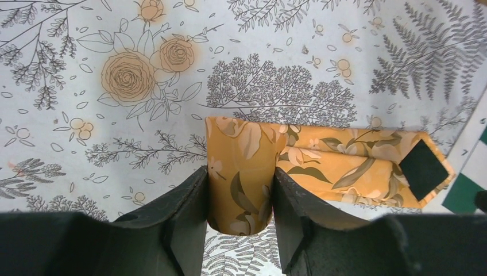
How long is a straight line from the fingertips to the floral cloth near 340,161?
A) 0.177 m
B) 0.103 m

B

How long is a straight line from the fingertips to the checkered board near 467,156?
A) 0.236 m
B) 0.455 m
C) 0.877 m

A

